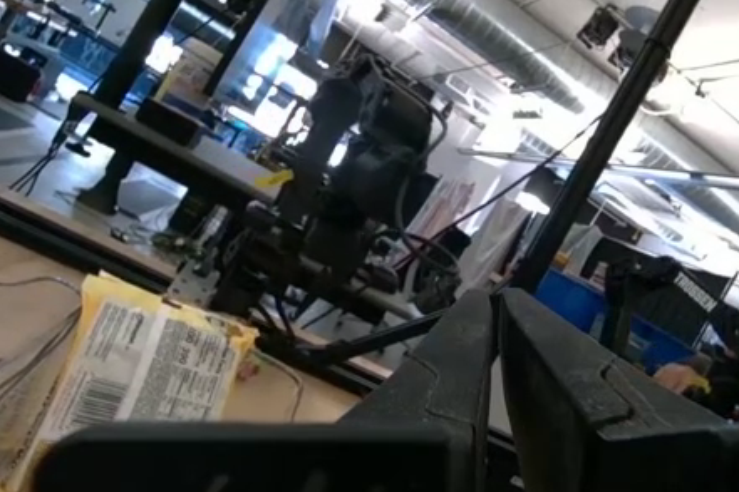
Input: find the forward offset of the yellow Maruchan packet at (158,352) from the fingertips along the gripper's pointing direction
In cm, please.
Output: 20.9
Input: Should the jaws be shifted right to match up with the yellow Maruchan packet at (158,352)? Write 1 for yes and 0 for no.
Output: 0
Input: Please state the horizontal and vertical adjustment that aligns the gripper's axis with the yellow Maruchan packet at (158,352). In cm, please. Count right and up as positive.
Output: [-20.2, -14.4]
